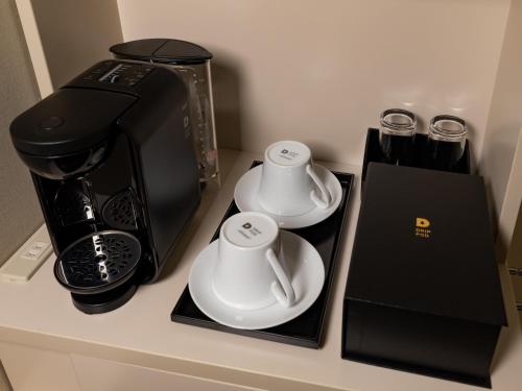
Measured from the camera, the white ceramic cup at 252,264 is 34.6in away.
Measured from the camera, the coffee maker is 37.1in away.
Measured from the camera, the machine lid at 68,121 is 32.7in away.
Measured from the camera, the white saucer at 269,314 is 35.4in away.
